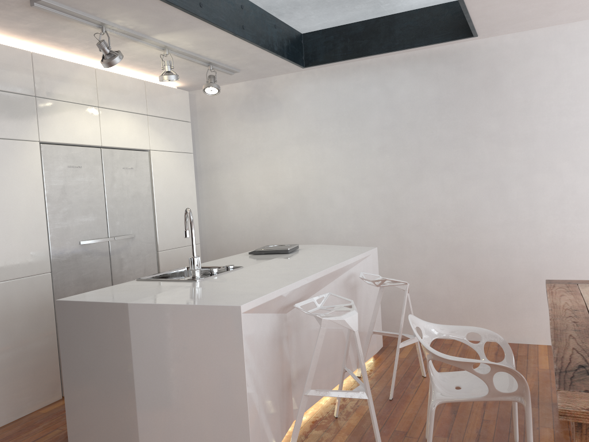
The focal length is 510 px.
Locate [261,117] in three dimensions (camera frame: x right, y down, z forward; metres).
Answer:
(-0.33, -1.03, 5.07)

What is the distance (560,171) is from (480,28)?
127 centimetres

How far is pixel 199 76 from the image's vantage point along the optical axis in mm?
4779

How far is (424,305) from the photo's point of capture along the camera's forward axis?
4.51 m

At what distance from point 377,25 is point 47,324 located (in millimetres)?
3509

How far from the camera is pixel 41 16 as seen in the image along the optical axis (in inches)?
121

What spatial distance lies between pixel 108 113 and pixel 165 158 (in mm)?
746

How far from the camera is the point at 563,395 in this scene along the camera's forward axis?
1.42 m

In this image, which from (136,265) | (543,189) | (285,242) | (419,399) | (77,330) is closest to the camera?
(77,330)

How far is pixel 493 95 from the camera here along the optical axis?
4147 mm

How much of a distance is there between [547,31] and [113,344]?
3.81m

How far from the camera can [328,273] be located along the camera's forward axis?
316 centimetres

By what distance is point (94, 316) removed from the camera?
239 centimetres

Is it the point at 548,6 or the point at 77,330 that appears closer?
the point at 77,330

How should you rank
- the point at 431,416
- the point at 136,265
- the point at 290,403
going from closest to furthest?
the point at 431,416, the point at 290,403, the point at 136,265

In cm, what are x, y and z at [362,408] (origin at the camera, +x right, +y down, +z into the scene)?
(42, 115, 315)

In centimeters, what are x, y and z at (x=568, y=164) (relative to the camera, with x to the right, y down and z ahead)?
(212, -43, 395)

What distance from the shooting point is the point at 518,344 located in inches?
164

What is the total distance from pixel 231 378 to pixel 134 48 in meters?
2.68

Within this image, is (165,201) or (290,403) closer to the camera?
(290,403)

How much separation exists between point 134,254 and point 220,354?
236 cm

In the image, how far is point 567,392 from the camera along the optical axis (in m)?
1.43

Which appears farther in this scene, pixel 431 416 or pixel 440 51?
pixel 440 51
